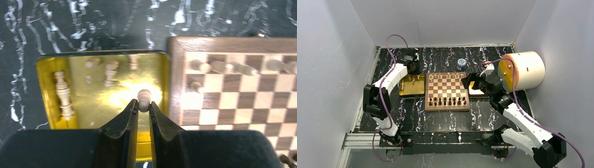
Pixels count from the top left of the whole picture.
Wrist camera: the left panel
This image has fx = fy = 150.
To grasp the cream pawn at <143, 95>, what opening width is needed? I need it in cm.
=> 1.3
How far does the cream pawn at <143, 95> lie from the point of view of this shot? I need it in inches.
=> 5.9
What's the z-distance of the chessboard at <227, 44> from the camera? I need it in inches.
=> 8.8
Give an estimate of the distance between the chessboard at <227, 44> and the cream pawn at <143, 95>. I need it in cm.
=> 15.9
